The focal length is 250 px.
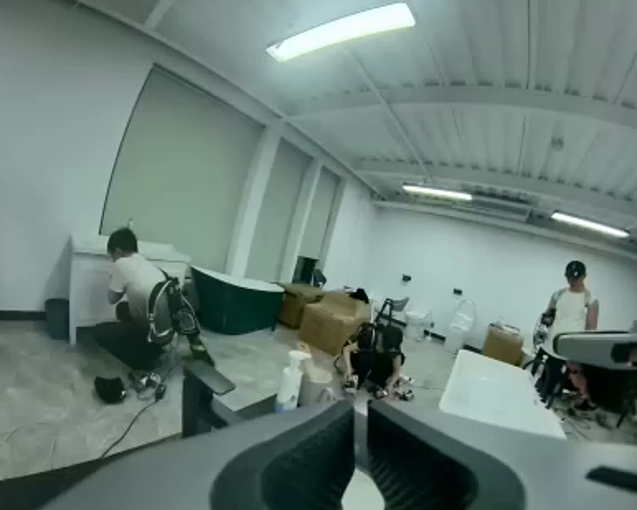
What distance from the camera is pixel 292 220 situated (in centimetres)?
414.2

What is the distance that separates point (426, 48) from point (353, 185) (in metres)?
3.287

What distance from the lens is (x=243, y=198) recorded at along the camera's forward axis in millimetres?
3343

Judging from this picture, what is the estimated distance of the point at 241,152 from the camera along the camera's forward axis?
10.512 ft

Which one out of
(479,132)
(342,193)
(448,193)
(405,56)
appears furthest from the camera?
(342,193)

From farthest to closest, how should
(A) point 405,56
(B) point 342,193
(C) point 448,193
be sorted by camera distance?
(B) point 342,193
(C) point 448,193
(A) point 405,56

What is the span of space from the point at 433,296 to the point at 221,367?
164.08 inches

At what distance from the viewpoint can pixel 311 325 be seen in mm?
2987

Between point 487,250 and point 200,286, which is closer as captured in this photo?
point 200,286

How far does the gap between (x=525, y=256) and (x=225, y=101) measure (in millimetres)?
5351

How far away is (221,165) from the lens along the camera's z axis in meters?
3.047

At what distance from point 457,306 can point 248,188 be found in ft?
13.937

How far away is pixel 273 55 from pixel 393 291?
183.86 inches

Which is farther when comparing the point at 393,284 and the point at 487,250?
the point at 393,284

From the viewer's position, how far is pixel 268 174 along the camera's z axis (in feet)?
11.202

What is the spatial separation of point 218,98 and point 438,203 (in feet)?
13.833

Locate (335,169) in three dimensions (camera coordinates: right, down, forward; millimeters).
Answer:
(285, -1544, 4404)

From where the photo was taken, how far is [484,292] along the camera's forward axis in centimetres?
409.1

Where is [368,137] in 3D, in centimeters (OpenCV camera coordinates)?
(69.4, -173.3, 347.1)

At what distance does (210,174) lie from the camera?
9.719 ft

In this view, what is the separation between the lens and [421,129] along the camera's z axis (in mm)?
2778

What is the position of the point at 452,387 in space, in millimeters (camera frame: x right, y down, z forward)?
(834, 838, 1303)

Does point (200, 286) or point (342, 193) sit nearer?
point (200, 286)
